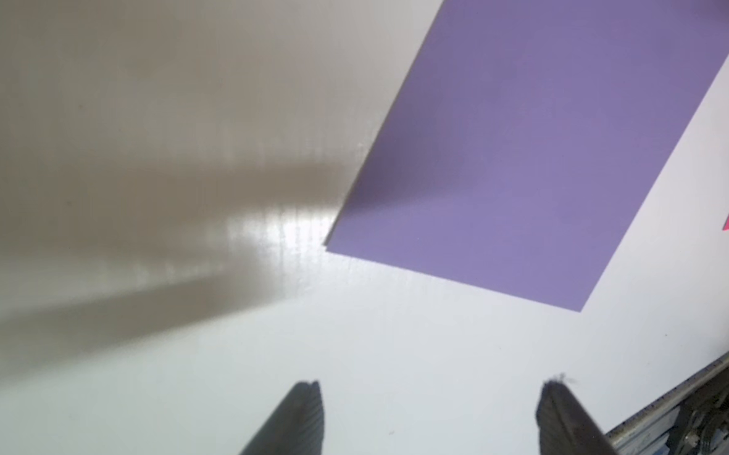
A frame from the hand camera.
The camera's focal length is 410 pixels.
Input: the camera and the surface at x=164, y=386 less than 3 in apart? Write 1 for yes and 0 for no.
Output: 0
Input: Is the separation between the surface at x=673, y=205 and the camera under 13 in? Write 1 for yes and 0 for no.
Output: 1
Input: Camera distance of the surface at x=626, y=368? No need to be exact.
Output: Estimated at 10 in.
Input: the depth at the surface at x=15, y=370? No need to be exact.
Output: The camera is 4 in from the surface at x=15, y=370.
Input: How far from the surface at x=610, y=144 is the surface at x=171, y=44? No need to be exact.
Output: Straight line: 6 in.
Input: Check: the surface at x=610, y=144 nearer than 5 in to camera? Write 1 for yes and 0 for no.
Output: 0
